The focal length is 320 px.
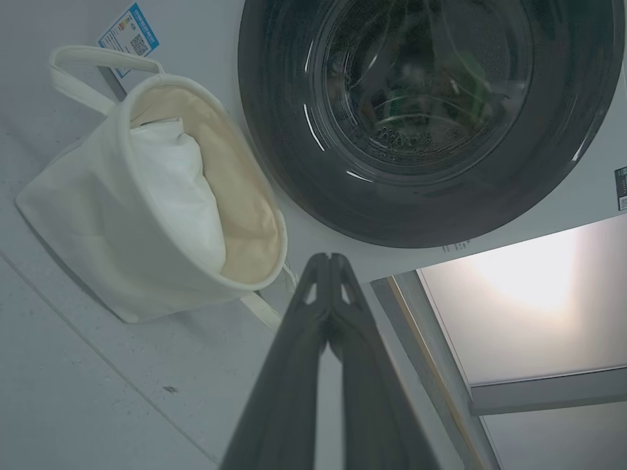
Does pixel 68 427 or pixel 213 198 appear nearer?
pixel 68 427

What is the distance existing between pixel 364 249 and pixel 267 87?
1.048ft

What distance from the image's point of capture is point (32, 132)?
0.474 m

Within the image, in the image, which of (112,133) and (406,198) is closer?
(112,133)

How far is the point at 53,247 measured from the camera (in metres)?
0.435

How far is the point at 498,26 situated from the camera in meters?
0.394

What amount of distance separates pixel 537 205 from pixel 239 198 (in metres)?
0.491

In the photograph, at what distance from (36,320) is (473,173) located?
2.066 ft

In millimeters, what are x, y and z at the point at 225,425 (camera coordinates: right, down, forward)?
(-162, 352, 606)

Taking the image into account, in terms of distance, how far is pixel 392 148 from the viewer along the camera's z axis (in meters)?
0.524

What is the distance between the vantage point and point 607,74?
0.329 meters

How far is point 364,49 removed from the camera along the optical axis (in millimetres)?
480

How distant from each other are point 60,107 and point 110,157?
0.278 metres

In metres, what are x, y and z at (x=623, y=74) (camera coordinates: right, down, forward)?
(0.377, -0.196, 0.347)

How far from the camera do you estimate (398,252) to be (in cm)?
58.0

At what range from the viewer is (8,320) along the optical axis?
0.395 metres

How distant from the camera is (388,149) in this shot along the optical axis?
1.728 feet

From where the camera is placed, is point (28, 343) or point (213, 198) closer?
point (28, 343)

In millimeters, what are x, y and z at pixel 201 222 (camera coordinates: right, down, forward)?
(-194, -21, 569)

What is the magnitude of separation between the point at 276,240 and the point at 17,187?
359 mm

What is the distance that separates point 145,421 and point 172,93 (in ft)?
1.599
